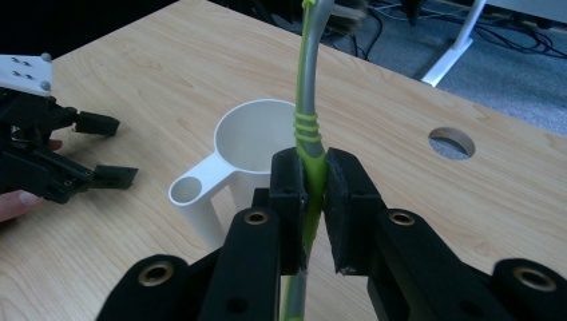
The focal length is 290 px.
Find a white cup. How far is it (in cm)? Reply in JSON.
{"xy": [254, 127], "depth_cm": 24.6}
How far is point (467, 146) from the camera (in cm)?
33.1
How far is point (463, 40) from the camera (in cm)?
137.1
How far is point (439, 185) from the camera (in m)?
0.291
